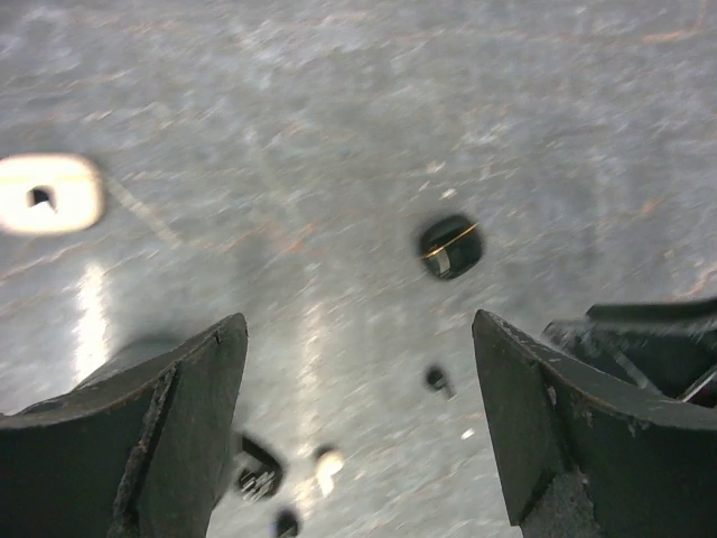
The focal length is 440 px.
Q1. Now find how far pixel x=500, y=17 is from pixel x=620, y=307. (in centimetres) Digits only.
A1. 26.3

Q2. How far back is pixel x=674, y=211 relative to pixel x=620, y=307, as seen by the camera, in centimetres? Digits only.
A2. 11.2

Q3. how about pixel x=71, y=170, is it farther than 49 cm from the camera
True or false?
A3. False

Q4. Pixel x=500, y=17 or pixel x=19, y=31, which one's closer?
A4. pixel x=19, y=31

